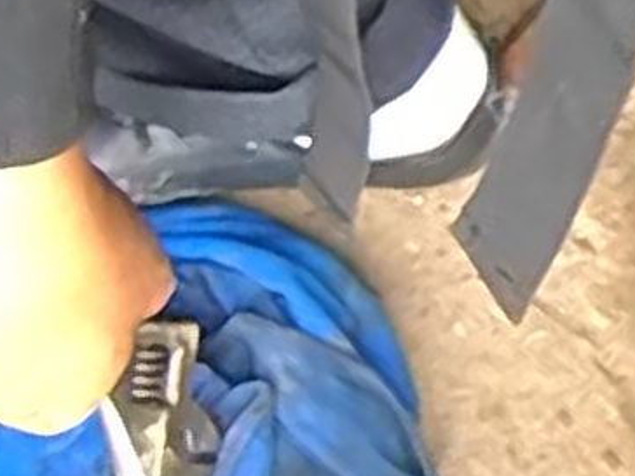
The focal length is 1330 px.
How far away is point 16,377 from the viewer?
37.6cm

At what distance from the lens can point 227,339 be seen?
0.606 m

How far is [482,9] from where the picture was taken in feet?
2.249

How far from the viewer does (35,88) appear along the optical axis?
30.5 cm

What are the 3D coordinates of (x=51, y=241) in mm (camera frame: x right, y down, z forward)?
(-69, 1, 338)

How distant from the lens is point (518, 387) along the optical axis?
643 millimetres

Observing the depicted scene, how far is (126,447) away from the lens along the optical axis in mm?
510

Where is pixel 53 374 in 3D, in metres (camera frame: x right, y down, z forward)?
(-0.076, 0.039, 0.377)

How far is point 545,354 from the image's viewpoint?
650 millimetres

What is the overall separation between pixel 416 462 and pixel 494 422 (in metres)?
0.079

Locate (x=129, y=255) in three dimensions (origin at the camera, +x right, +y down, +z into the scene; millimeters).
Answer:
(-53, 5, 372)

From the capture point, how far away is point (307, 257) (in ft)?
2.006

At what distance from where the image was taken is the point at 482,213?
0.339m
